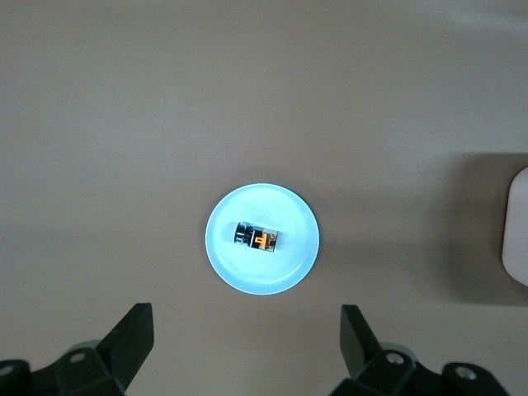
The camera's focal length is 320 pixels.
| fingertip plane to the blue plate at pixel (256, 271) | 0.37 m |
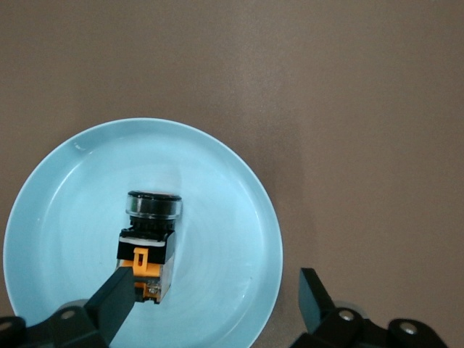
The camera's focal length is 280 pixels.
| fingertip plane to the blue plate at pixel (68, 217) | 0.04 m |
